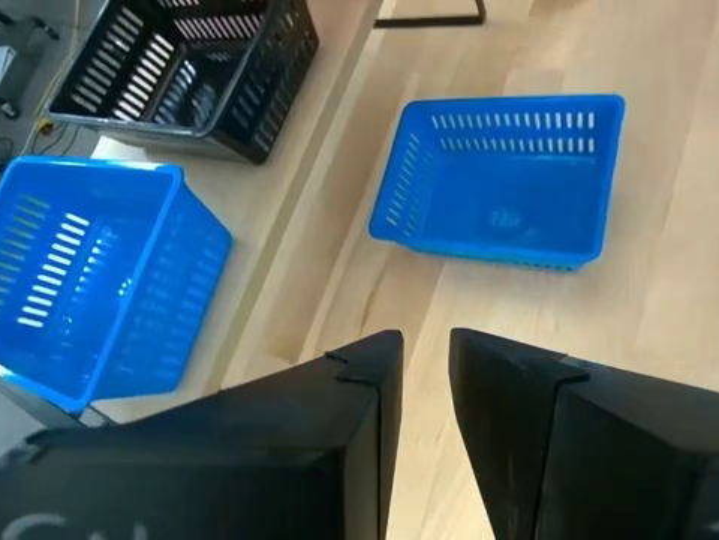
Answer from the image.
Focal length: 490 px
- relative position of the black basket seen at (187,72) wrt fingertips in gripper coords
Use millimetres.
- 152 mm to the left, 74 mm up and 291 mm forward in the gripper frame.
- distance from fingertips to the blue basket seen at (71,308) (millimetres)?
- About 280 mm straight-line.
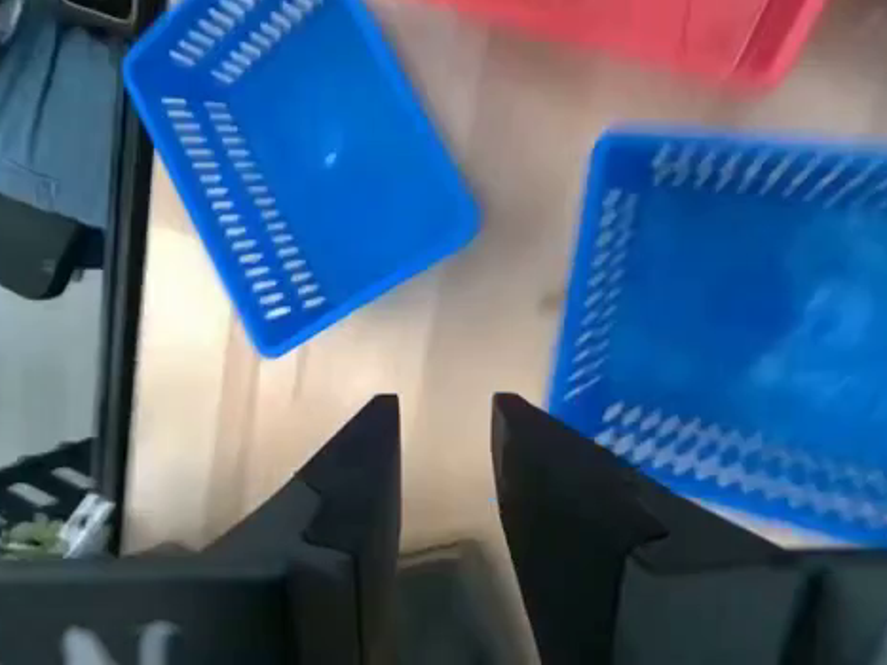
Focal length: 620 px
- relative position of the blue basket seen at (302,151) wrt fingertips in gripper coords
Use millimetres.
- 57 mm to the left, 29 mm up and 222 mm forward in the gripper frame.
- distance from fingertips to the red basket seen at (715,29) (millimetres)?
- About 203 mm straight-line.
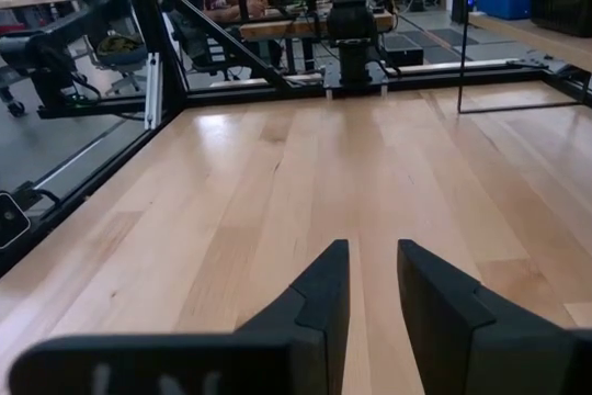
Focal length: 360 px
- relative position of the black basket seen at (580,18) wrt fingertips in gripper coords
Use millimetres.
- 194 mm to the right, 95 mm up and 246 mm forward in the gripper frame.
